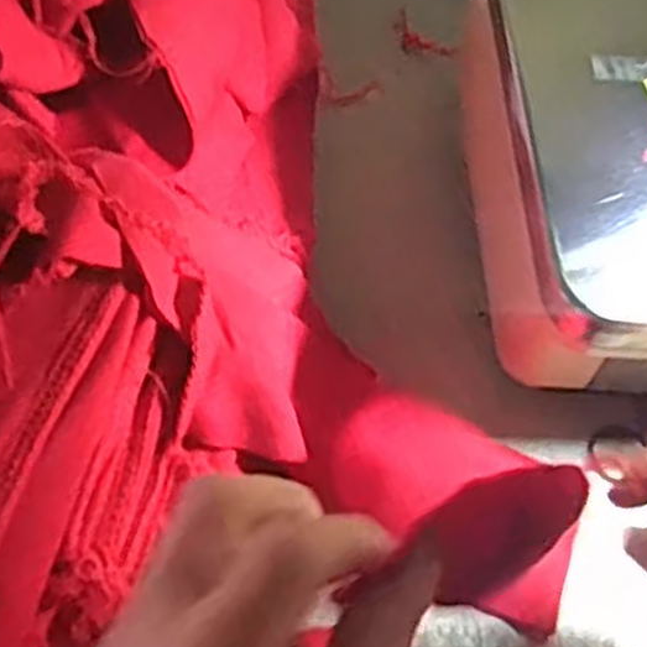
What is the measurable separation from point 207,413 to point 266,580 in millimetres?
138

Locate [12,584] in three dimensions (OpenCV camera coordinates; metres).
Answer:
(-0.098, 0.081, 0.322)

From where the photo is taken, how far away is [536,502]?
0.254m

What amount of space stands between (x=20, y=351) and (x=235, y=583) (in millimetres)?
143

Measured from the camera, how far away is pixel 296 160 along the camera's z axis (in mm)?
454

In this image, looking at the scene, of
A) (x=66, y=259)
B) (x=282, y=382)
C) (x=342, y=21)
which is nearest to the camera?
(x=66, y=259)

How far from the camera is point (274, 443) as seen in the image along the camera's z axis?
36.7 cm

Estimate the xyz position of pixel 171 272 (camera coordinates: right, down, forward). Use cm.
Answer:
(-5.5, -1.9, 35.6)

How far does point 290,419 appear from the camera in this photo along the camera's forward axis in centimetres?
37.1

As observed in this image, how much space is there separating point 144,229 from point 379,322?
0.175m

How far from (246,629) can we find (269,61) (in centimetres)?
29.5

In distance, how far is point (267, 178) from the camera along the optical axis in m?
0.442

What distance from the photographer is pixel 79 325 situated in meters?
0.341

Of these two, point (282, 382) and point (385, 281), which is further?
point (385, 281)

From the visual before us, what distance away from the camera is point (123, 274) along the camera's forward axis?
1.138ft

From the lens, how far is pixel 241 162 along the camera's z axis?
432 millimetres

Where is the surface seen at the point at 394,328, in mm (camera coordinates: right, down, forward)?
(33, 1, 486)

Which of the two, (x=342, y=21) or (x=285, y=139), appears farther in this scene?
(x=342, y=21)

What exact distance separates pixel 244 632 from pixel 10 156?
0.605 feet

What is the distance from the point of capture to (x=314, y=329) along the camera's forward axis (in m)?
0.410

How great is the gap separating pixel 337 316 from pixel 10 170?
209 millimetres

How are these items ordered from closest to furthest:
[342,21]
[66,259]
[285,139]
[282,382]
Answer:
[66,259], [282,382], [285,139], [342,21]
